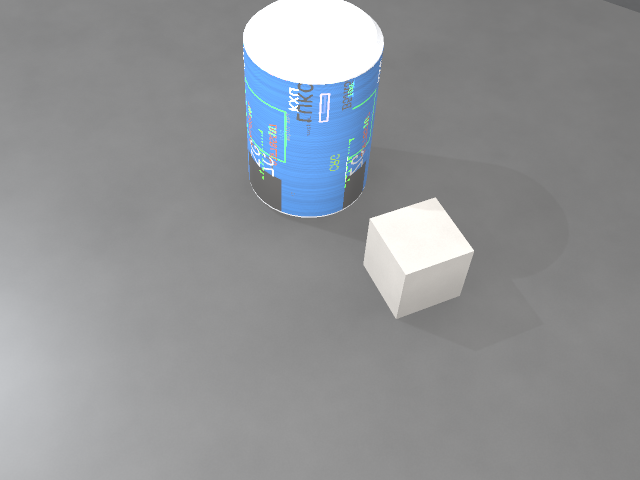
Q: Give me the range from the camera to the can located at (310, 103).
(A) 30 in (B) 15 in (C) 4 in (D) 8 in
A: B
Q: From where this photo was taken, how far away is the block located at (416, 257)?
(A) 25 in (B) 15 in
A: B
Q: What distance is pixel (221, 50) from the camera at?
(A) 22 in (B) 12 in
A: A
